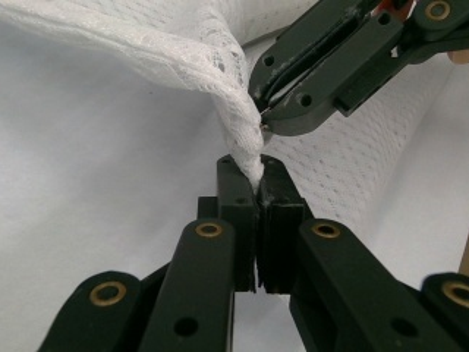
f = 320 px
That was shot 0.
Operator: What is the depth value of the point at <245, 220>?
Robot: roughly 7.0 cm
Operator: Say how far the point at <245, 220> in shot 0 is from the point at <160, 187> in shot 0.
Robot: roughly 6.7 cm
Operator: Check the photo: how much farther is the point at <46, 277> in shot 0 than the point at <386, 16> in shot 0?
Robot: roughly 2.1 cm
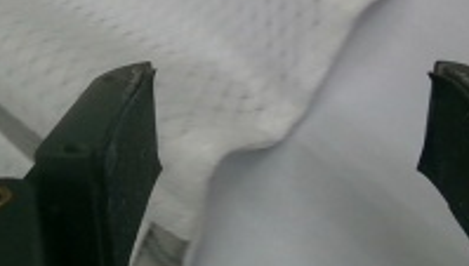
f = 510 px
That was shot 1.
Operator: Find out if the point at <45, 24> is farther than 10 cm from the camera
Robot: yes
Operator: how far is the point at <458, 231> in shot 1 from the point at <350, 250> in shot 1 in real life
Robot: roughly 2.8 cm
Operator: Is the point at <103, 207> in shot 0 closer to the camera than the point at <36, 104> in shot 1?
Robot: yes
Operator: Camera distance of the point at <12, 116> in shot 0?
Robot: roughly 11.3 cm
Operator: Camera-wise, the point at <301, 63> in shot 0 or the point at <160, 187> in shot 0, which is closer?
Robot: the point at <301, 63> in shot 0
